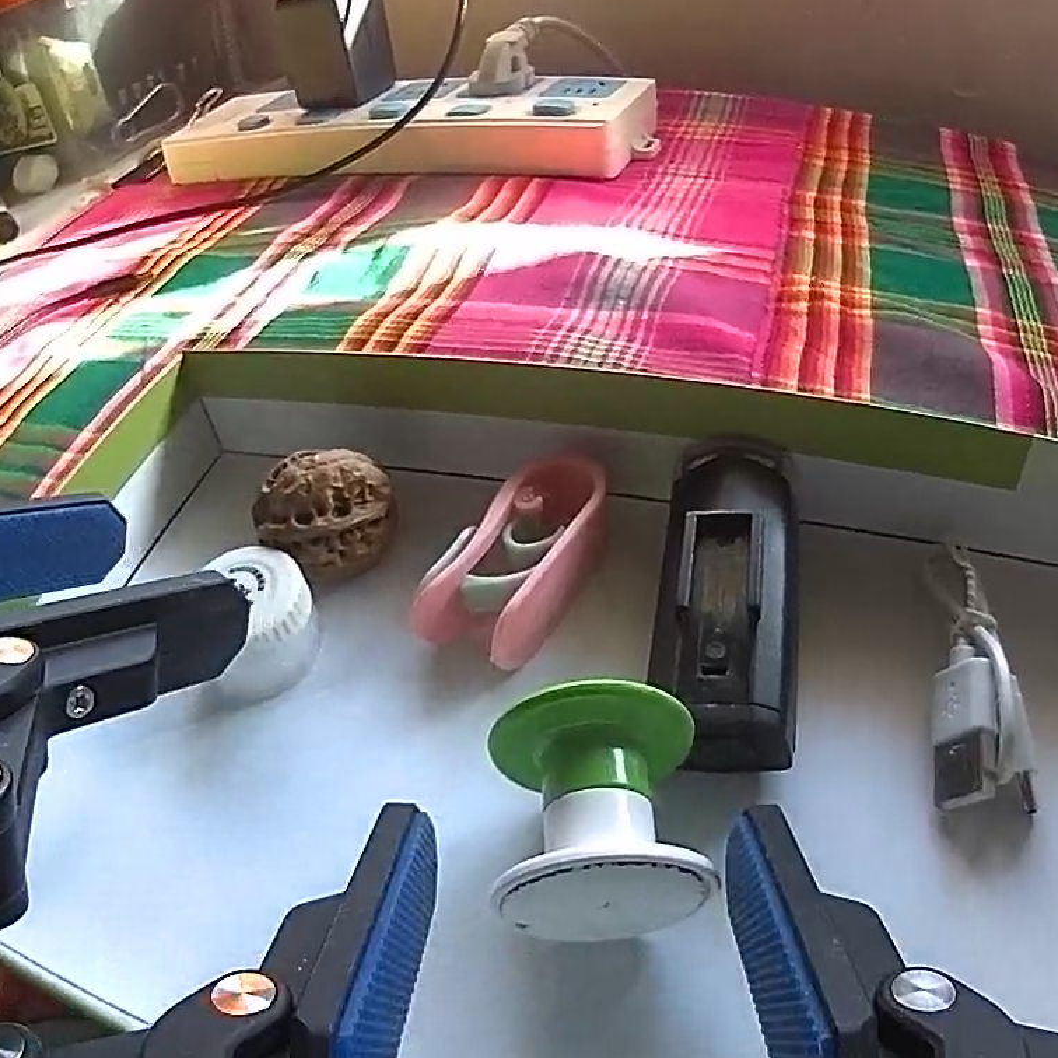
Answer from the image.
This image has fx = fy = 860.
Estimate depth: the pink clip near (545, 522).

Its depth is about 178 millimetres.

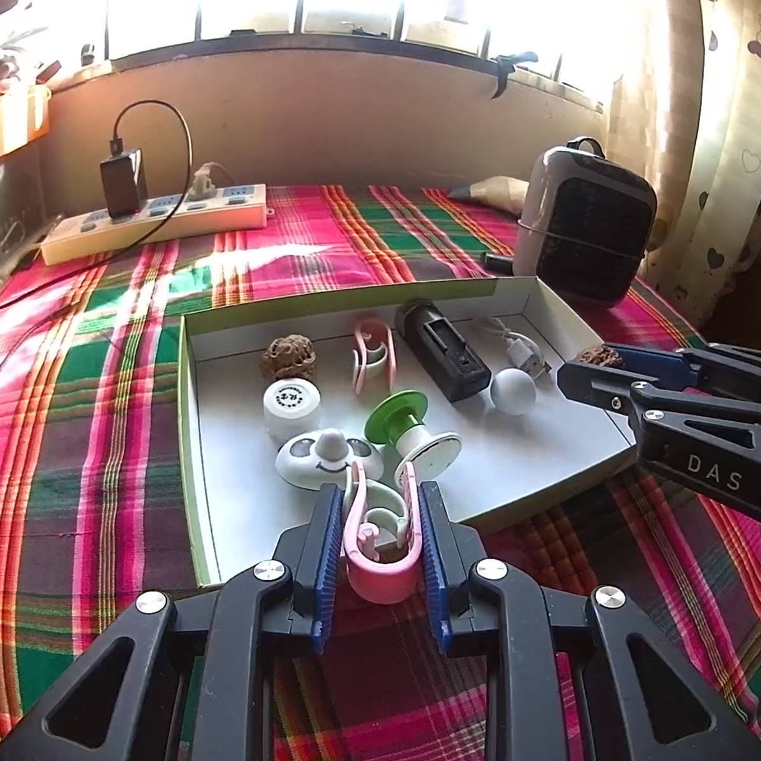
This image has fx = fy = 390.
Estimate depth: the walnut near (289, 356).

Its depth is about 190 millimetres.

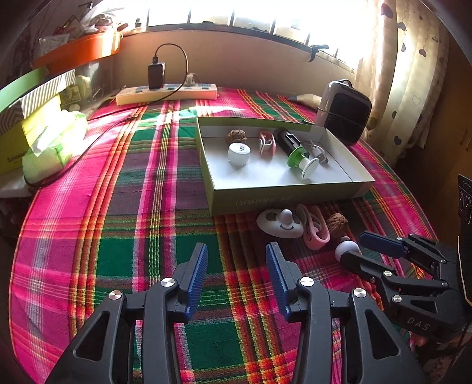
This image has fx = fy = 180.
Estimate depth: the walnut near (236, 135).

Its depth is about 230 millimetres.

